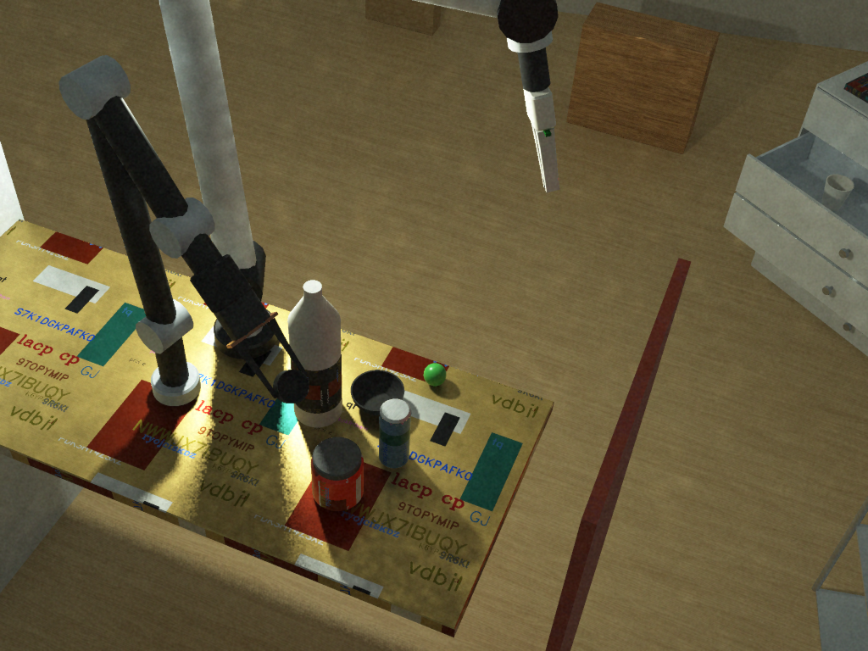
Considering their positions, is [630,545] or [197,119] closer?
[197,119]

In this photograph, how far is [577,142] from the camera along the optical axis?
4.036 metres

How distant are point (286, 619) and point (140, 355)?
939mm

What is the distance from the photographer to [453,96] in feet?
13.816

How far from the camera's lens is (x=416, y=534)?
1.739 m

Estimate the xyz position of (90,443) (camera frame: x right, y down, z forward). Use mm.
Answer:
(-601, 207, 1833)

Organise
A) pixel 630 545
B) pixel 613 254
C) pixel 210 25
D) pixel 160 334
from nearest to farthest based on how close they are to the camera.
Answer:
pixel 210 25 → pixel 160 334 → pixel 630 545 → pixel 613 254

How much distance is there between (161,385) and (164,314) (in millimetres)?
184

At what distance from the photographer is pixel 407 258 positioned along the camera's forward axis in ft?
11.597

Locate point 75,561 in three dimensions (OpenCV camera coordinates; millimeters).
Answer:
(-919, 606, 2686)

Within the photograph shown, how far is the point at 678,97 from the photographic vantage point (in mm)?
3857

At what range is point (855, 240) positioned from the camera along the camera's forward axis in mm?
2871

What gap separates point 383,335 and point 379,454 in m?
1.474

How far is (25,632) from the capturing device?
8.354 ft

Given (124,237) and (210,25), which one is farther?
(124,237)

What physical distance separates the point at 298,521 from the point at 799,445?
1.852 metres

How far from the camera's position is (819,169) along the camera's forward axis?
3.262 meters
